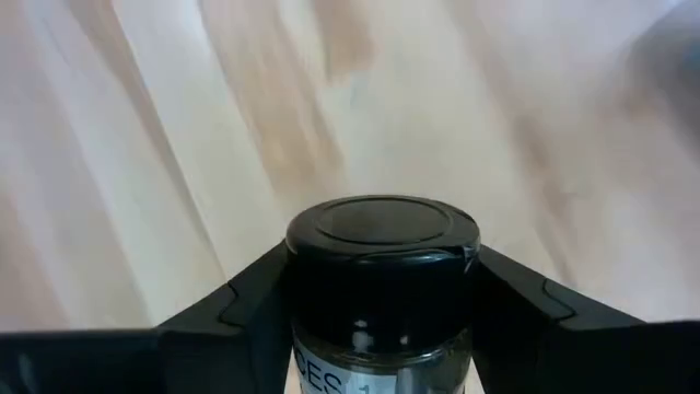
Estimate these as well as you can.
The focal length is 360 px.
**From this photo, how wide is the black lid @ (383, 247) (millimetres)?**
42 millimetres

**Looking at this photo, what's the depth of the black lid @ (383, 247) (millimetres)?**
79 millimetres

